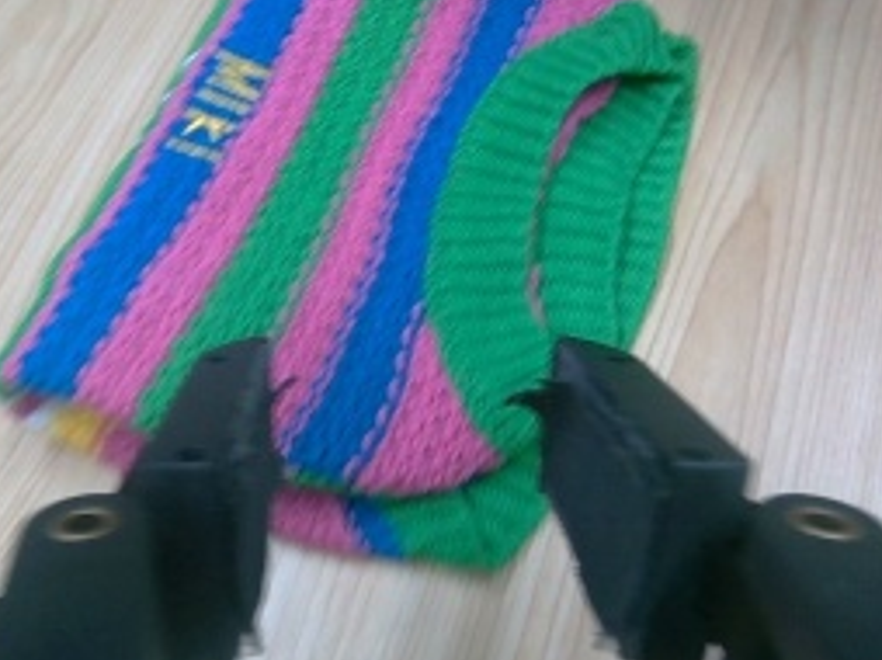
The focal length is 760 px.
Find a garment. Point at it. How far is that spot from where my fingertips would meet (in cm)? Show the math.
Where the fingertips would meet: pixel (425, 423), depth ≈ 11.2 cm
Garment: pixel (387, 199), depth ≈ 17.5 cm
Forward = object depth - fingertip depth = 17.5 - 11.2 = 6.3 cm
Right of the fingertips ≈ -0.3 cm
Down from the fingertips ≈ -5.1 cm
Straight-line distance = sqrt(forward^2 + right^2 + down^2) = sqrt(6.3^2 + (-0.3)^2 + (-5.1)^2) = 8.1 cm
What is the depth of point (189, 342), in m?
0.165
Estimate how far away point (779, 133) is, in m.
0.184
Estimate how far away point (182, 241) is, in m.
0.173
